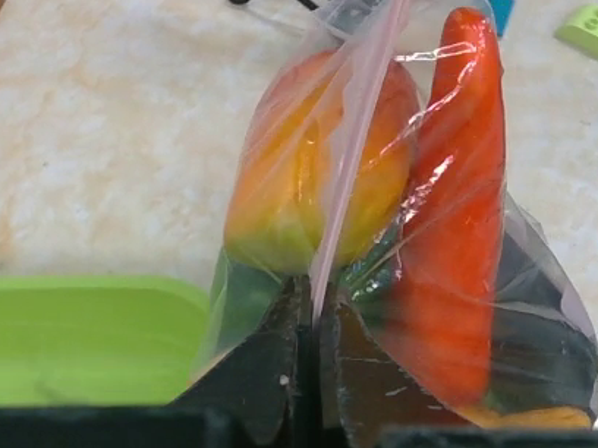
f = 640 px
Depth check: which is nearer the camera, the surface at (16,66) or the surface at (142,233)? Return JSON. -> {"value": "surface at (142,233)"}
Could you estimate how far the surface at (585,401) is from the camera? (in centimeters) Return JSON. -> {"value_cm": 21.2}
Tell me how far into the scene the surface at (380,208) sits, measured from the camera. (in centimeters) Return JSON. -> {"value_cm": 15.8}
